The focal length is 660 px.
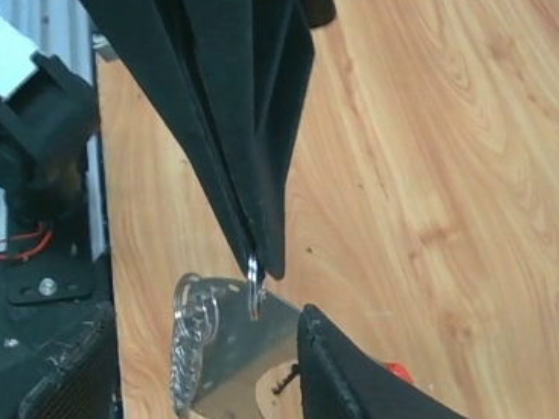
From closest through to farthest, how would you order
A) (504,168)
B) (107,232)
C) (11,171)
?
(11,171) < (107,232) < (504,168)

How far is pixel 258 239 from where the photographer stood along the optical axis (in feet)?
0.578

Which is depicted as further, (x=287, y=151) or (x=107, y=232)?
(x=107, y=232)

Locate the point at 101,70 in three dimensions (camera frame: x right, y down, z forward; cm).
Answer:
(-18.2, -14.0, 65.9)

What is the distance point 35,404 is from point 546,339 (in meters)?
0.532

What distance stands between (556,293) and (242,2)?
499 millimetres

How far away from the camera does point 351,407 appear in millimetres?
86

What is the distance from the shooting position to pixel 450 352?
0.531 meters

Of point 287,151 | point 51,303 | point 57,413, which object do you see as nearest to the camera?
point 57,413

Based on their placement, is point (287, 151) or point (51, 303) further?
point (51, 303)

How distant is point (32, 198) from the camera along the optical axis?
1.646 feet

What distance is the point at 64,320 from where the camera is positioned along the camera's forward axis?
507 millimetres

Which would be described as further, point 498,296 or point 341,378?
point 498,296

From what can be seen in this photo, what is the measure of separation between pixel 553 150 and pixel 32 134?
19.27 inches

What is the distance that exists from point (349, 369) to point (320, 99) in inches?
22.88

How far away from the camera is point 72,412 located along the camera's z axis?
0.101 meters

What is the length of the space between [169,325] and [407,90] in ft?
1.142

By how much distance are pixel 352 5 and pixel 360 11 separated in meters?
0.012

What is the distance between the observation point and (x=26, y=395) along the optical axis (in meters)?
0.087

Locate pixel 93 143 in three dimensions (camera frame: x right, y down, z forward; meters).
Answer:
(-0.175, -0.061, 0.606)

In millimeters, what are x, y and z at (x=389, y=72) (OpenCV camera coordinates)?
(112, -142, 698)

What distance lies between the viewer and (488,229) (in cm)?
60.1

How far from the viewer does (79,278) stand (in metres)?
0.525
